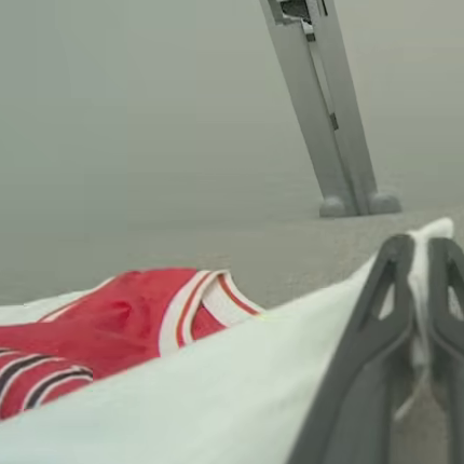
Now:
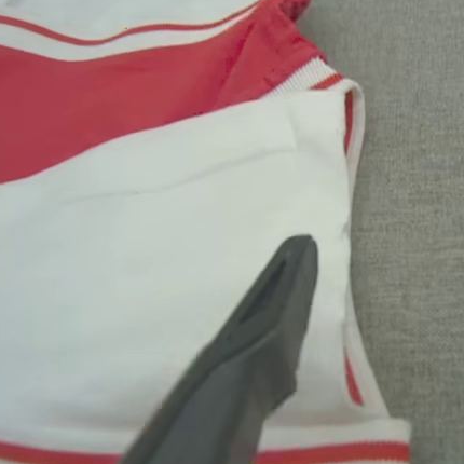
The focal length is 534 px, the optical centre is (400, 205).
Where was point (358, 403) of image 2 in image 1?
out of view
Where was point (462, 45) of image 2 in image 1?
out of view
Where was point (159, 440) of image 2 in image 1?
on the gripper
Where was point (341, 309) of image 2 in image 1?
out of view
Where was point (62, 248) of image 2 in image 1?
out of view
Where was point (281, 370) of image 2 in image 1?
on the gripper
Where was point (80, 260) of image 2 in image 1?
out of view
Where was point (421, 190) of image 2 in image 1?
out of view
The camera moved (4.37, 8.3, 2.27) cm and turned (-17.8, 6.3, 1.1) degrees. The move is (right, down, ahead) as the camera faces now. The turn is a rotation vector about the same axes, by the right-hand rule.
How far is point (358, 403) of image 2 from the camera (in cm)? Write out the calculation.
Same point in image 1: out of view, so can't triangulate
Depth ≈ 11.8 cm
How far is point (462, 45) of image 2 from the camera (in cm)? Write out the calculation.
Same point in image 1: out of view, so can't triangulate
Depth ≈ 20.0 cm
